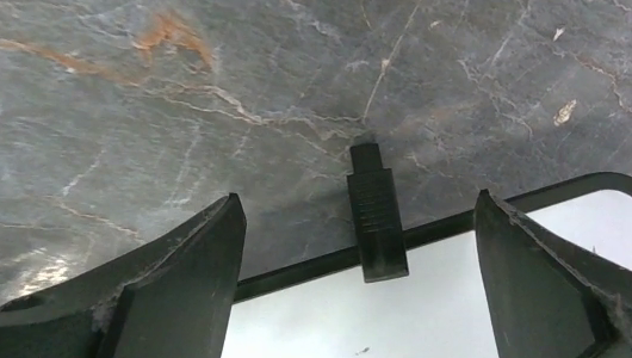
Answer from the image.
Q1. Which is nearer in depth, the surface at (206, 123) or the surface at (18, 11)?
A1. the surface at (18, 11)

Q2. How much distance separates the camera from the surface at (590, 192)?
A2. 16.0 cm

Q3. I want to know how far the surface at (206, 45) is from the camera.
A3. 12.7 cm

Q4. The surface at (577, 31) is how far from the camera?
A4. 14.4 cm

